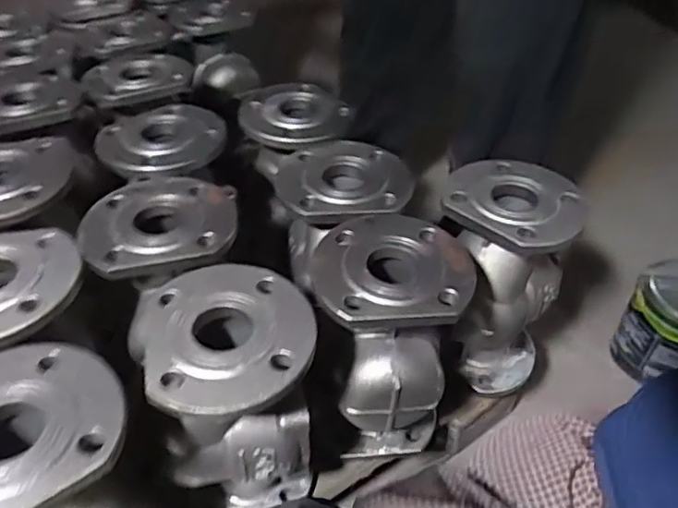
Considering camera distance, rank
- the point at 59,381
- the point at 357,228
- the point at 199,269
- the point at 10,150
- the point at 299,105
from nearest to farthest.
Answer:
the point at 59,381 < the point at 199,269 < the point at 357,228 < the point at 10,150 < the point at 299,105

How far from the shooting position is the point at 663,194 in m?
1.17

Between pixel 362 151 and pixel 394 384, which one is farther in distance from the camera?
pixel 362 151

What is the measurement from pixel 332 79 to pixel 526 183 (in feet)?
4.72

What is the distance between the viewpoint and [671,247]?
1247mm

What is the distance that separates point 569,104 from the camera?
3.556 feet

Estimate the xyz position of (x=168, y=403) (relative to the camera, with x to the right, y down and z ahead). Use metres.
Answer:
(-0.134, 0.117, 0.449)

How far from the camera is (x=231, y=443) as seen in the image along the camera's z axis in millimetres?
529

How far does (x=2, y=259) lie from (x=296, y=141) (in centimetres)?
35.7

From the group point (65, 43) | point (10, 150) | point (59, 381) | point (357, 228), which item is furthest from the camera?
point (65, 43)

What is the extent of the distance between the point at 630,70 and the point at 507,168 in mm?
597

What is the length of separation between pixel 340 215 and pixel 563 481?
0.41 m

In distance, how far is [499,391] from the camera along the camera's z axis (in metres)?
0.77

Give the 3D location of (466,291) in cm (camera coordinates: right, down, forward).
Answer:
(12.2, 3.6, 54.3)

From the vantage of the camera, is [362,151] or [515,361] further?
[515,361]

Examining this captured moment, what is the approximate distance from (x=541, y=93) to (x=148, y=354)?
0.84 m

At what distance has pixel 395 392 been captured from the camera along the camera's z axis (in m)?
0.58

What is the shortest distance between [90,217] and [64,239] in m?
0.04

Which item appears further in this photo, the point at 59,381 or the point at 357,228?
the point at 357,228

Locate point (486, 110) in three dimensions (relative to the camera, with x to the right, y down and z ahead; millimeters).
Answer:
(299, -292, 1158)

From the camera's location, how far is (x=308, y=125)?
745mm

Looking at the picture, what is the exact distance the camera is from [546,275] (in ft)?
2.31

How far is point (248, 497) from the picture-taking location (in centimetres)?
64.6
